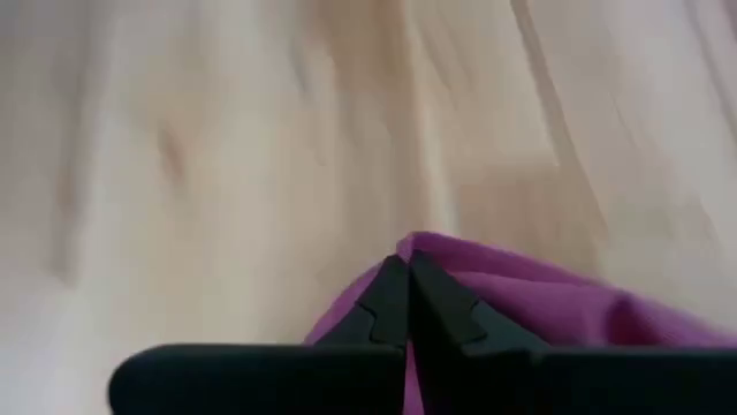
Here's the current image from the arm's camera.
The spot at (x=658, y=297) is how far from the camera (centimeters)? 12.8 cm
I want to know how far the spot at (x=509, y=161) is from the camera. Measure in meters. 0.150 m
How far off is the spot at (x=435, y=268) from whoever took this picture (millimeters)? 99 mm
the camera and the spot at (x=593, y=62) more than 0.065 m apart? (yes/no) yes
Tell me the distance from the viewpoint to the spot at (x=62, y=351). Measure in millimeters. 161 mm
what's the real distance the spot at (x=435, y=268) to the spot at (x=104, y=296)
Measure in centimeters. 15.3 cm
